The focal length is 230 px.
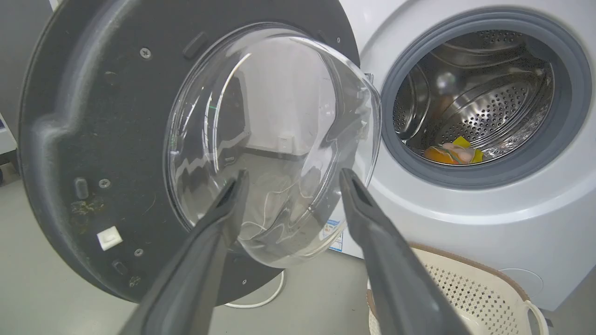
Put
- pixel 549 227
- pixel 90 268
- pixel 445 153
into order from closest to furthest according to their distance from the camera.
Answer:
pixel 90 268, pixel 549 227, pixel 445 153

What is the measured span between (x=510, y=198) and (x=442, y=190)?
0.126m

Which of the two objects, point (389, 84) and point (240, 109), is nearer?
point (240, 109)

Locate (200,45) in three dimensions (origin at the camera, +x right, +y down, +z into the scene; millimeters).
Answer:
(-86, -105, 200)

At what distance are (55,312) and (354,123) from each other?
94.8 centimetres

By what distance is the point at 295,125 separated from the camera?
264mm

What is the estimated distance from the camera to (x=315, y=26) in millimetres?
296

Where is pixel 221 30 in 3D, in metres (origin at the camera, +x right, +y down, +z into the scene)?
(-0.071, -0.124, 0.211)

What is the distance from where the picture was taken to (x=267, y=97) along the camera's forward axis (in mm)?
237

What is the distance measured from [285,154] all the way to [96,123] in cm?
16.9

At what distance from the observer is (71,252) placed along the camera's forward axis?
16.8 cm

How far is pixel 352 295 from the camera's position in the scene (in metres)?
0.612

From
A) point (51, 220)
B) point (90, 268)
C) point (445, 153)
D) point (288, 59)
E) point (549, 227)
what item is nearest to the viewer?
point (51, 220)

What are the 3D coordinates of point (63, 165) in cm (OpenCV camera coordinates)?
(-16.5, 0.2, 15.2)

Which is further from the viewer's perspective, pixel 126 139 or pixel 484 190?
pixel 484 190

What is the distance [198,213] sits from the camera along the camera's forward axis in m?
0.223

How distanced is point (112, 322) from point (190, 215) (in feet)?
2.111

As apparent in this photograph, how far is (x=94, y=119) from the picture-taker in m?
0.160

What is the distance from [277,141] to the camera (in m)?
0.253

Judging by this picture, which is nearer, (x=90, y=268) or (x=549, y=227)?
(x=90, y=268)

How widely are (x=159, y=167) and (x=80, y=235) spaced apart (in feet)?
0.251

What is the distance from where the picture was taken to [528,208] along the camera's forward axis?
1.457 feet

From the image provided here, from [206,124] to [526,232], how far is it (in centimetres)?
64.0
